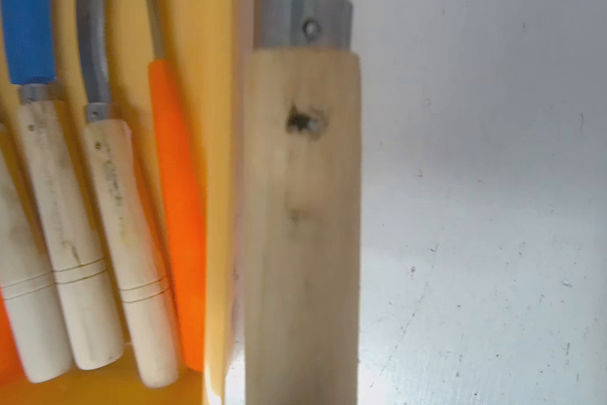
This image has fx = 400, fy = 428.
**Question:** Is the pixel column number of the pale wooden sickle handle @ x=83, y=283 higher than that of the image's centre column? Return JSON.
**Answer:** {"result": "no"}

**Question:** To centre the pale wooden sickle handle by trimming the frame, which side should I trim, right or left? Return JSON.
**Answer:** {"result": "right"}

